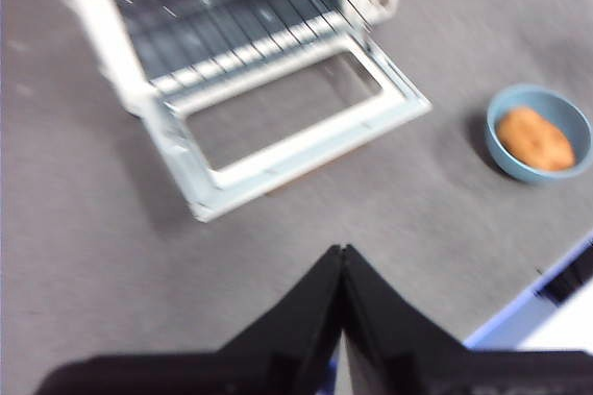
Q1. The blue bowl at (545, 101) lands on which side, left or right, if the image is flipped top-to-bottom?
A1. right

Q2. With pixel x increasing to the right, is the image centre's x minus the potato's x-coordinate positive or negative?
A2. negative

